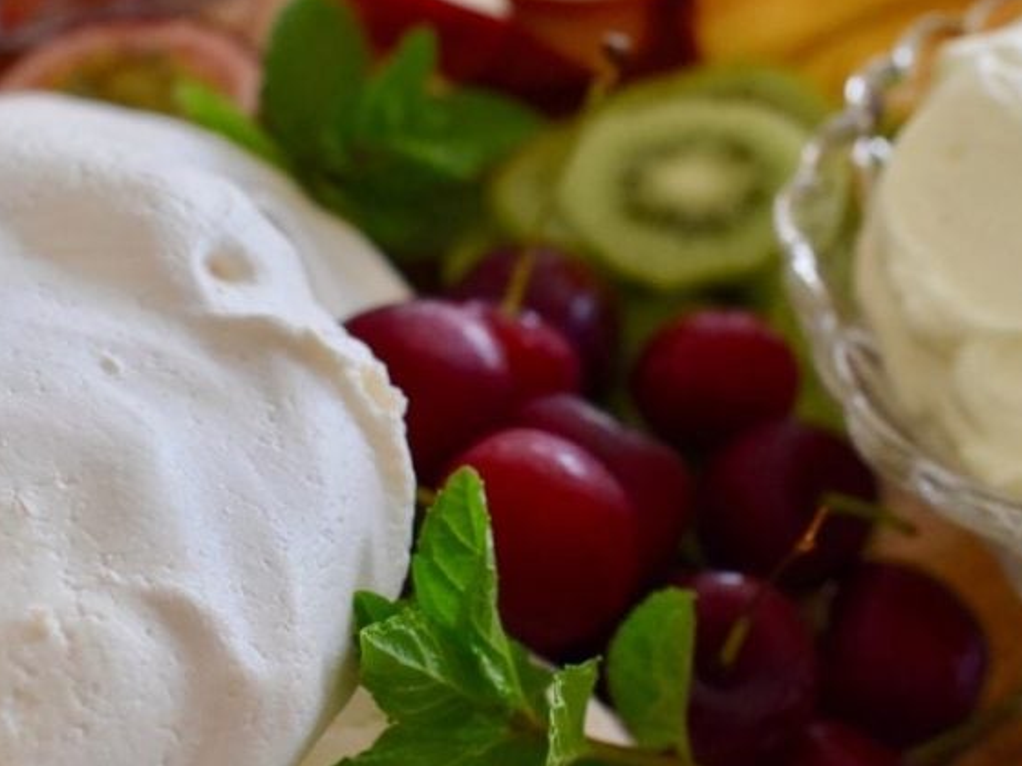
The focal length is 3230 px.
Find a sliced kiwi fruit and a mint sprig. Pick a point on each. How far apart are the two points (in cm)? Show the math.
Sliced kiwi fruit: pixel (679, 185), depth ≈ 55.7 cm
Mint sprig: pixel (498, 712), depth ≈ 42.5 cm
Offset in the image plane ≈ 8.6 cm
Depth offset = 55.7 − 42.5 = 13.2 cm
Straight-line distance = √(offset in the image plane² + depth offset²) = √(8.6² + 13.2²) = 15.8 cm
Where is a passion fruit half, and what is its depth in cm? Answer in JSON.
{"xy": [139, 64], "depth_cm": 58.4}
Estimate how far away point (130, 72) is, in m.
0.58
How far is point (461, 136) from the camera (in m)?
0.56
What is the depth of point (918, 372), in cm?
48.1
